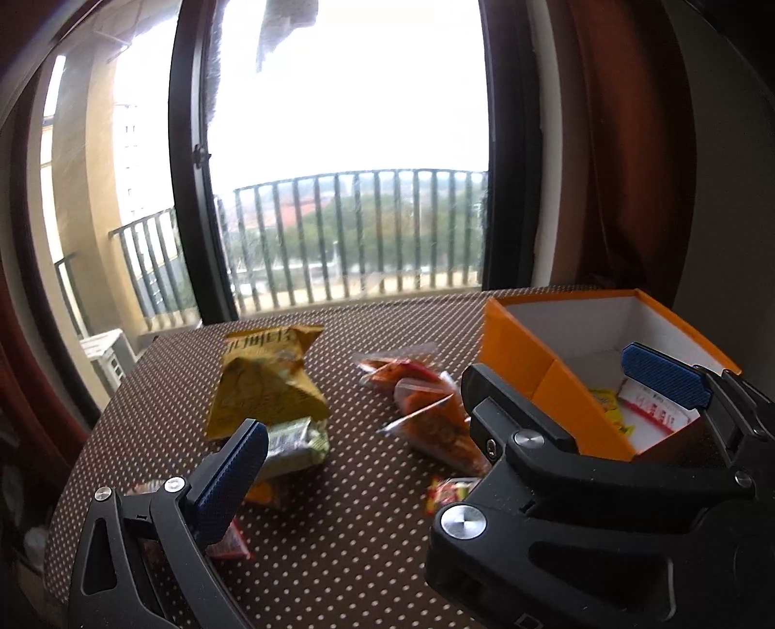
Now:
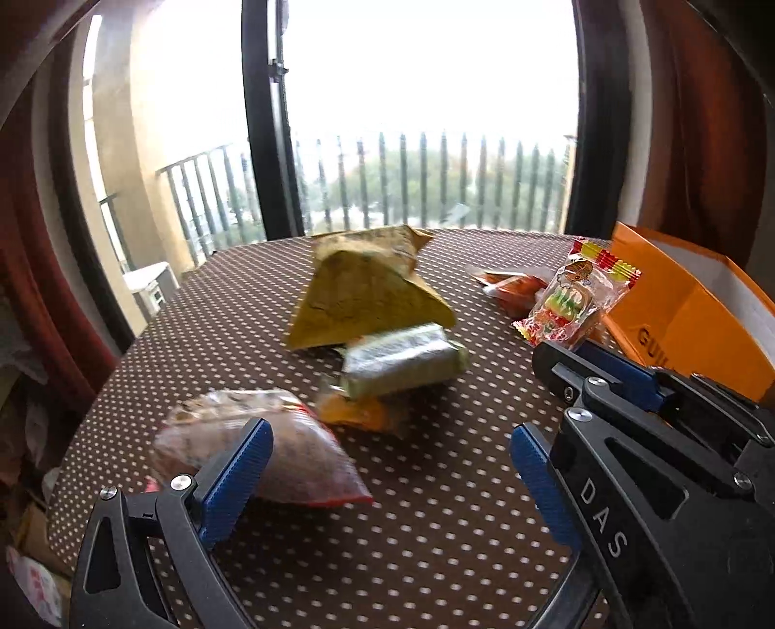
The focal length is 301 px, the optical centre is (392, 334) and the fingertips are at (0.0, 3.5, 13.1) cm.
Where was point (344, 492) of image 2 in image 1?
[232, 550]
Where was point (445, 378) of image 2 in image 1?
[305, 467]
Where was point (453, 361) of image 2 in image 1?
[307, 457]
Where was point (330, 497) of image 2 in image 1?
[225, 552]
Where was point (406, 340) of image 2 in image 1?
[279, 438]
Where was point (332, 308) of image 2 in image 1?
[236, 406]
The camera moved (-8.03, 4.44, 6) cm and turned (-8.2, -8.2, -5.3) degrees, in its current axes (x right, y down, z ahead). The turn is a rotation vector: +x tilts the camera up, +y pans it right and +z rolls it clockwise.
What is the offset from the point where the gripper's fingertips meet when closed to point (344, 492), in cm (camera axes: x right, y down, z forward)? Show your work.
In image 1: (232, 550)
Lens distortion: too large to triangulate
Depth by eye ≈ 12.9 cm
Right of the camera ≈ -2.3 cm
Down from the camera ≈ 7.6 cm
From the fingertips = (right, down, depth) - fingertips = (-2.3, 7.6, 12.9) - (0.0, 3.5, 13.1) = (-2.3, 4.1, -0.2) cm
If I closed now, would that point be between the fingertips? no
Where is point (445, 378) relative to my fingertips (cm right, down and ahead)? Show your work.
In image 1: (305, 467)
Lens distortion: too large to triangulate
Depth by eye ≈ 18.6 cm
Right of the camera = (x - centre x) * depth / focal length = (445 - 392) * 18.6 / 301 = 3.3 cm
Down from the camera = (y - centre y) * depth / focal length = (378 - 334) * 18.6 / 301 = 2.7 cm
From the fingertips = (right, down, depth) - fingertips = (3.3, 2.7, 18.6) - (0.0, 3.5, 13.1) = (3.3, -0.8, 5.5) cm
If I closed now, would that point be between the fingertips? no
